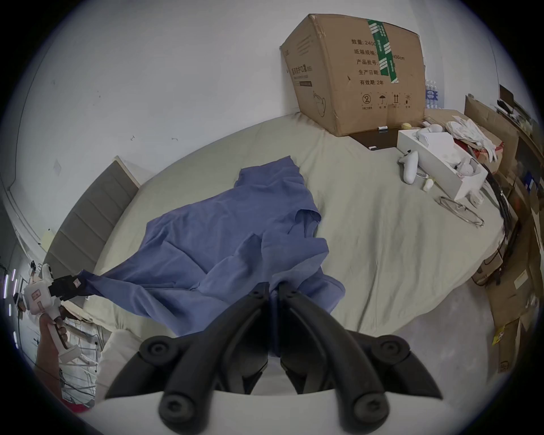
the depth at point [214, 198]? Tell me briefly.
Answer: I'd say 46.5cm.
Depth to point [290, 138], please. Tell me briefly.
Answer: Close to 64.1cm.
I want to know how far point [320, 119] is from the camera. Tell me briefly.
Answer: Approximately 66.0cm.
